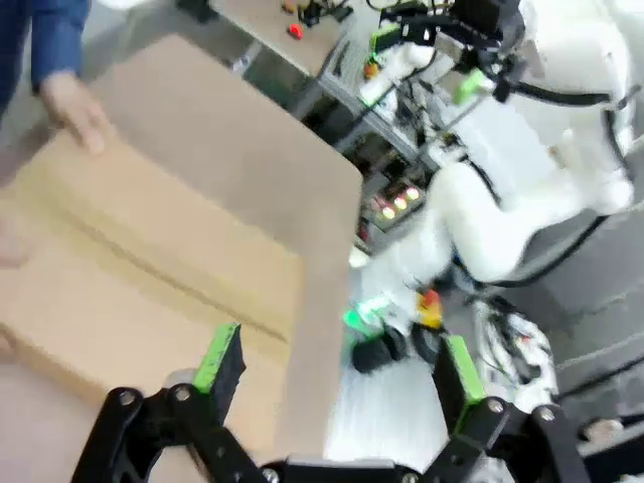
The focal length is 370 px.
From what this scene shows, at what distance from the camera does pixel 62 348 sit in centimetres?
24.3

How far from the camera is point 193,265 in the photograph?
1.213ft

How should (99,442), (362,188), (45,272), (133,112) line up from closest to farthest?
(99,442) → (45,272) → (133,112) → (362,188)

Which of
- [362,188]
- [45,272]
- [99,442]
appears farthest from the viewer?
[362,188]

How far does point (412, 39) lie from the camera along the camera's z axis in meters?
0.318

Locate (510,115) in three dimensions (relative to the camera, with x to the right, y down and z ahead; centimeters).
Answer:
(95.0, -66.3, 159.9)

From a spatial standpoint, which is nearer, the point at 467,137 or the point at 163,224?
the point at 163,224

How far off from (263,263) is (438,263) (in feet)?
1.490

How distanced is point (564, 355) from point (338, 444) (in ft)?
8.063

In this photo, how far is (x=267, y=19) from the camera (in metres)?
1.429

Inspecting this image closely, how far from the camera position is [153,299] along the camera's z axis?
0.323 meters

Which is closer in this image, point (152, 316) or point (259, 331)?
point (152, 316)

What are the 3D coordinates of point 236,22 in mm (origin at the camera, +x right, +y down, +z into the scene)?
(-345, -903, 1258)

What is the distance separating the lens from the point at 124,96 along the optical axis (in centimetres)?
54.4

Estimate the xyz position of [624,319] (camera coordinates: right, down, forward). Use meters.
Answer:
(2.146, 0.519, 1.927)

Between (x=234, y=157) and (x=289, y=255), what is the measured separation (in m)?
0.282

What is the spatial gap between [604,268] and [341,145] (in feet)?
7.377

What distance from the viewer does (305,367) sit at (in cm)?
52.0

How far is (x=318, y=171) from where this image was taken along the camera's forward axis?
798 millimetres

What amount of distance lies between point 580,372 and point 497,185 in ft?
4.784

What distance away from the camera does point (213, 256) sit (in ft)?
1.286

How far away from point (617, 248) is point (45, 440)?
10.602 feet

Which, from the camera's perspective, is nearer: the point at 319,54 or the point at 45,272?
the point at 45,272
